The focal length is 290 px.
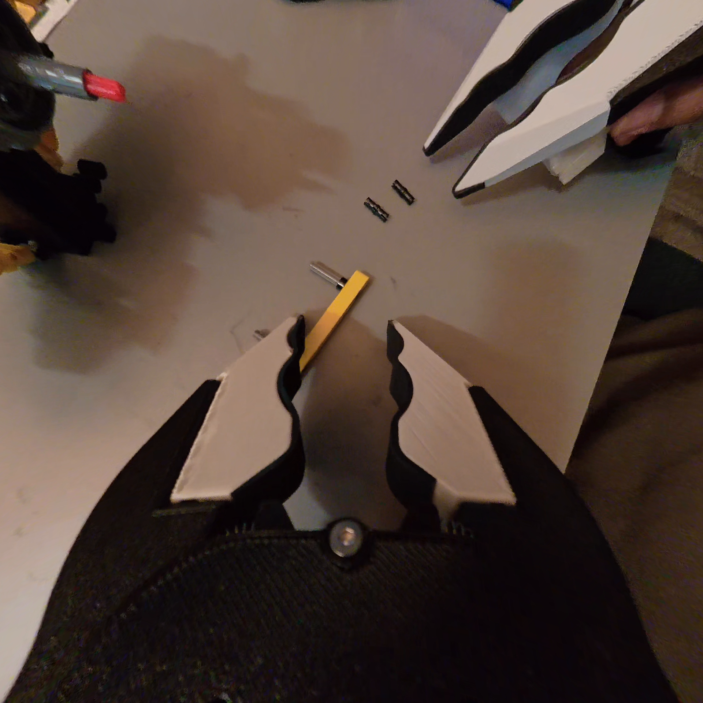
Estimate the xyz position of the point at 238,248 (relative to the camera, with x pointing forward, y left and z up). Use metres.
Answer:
(0.161, 0.062, 0.056)

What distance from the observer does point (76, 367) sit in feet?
0.453

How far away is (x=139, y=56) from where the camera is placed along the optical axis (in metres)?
0.184

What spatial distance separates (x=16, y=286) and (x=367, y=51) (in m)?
0.256

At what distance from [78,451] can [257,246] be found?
127 mm

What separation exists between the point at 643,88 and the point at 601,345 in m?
0.117

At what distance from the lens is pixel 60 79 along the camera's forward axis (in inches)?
3.00

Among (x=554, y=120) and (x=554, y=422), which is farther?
(x=554, y=422)

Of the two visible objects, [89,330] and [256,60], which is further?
[256,60]

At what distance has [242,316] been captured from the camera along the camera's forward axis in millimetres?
152

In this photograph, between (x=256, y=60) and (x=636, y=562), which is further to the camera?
(x=256, y=60)

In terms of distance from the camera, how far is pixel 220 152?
174 millimetres

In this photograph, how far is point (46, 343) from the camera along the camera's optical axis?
139 mm

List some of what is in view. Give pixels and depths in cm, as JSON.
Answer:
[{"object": "yellow beam", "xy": [334, 317], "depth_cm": 15.2}, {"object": "grey worktop", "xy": [228, 228], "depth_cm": 16.3}]

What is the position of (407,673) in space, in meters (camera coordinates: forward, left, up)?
(0.038, -0.007, -0.042)

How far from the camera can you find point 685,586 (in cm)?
11.0

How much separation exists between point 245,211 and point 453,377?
0.479 feet

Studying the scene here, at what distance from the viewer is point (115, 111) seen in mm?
173
